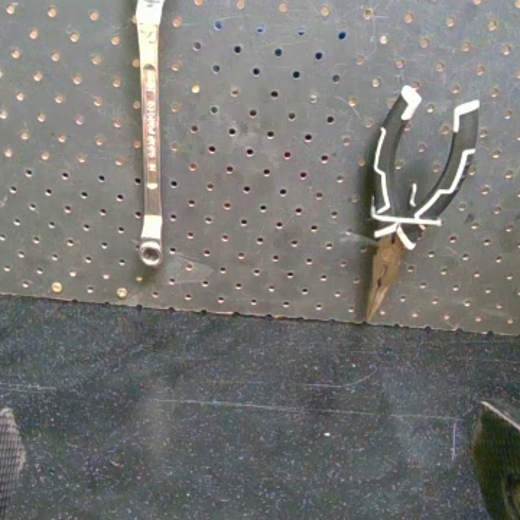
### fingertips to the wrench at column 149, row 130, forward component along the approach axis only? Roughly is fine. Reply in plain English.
In the pointing direction, the distance still to close between the jaws and the wrench at column 149, row 130 is 0.24 m.

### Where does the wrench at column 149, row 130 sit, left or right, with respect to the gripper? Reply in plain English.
Relative to the gripper, the wrench at column 149, row 130 is on the left.

